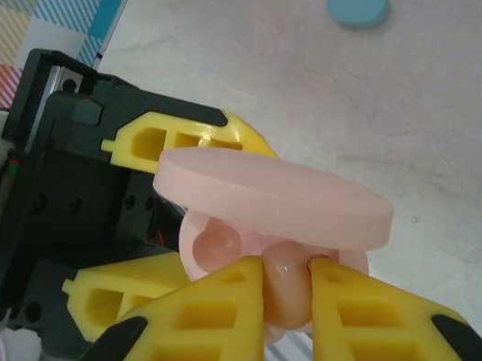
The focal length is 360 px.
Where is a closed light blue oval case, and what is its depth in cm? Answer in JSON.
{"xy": [358, 4], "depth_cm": 34.3}
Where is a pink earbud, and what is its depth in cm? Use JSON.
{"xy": [288, 288], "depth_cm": 8.3}
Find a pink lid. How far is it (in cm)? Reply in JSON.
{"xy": [268, 201], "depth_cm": 7.0}
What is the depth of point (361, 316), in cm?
7.1
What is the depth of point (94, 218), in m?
0.138
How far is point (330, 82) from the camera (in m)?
0.380
